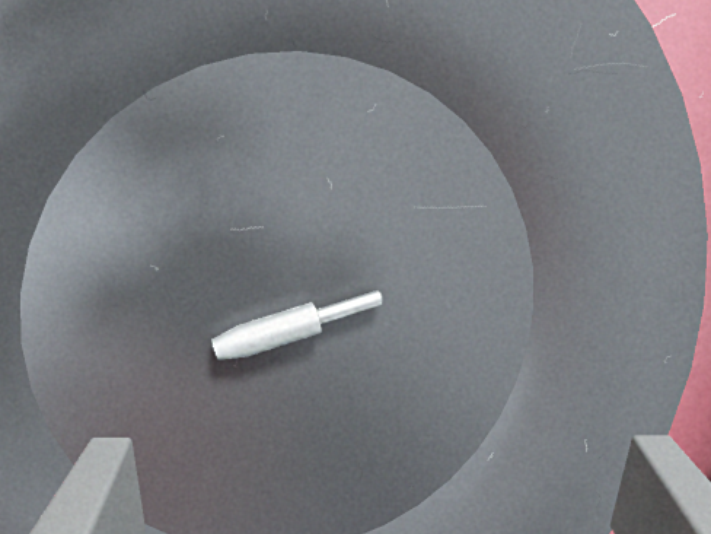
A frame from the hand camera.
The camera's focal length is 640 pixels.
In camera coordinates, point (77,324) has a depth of 152 millimeters.
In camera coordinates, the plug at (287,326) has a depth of 158 millimeters.
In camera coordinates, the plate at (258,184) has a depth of 157 millimeters.
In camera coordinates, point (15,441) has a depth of 151 millimeters.
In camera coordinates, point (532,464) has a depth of 189 millimeters.
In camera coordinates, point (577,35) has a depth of 163 millimeters.
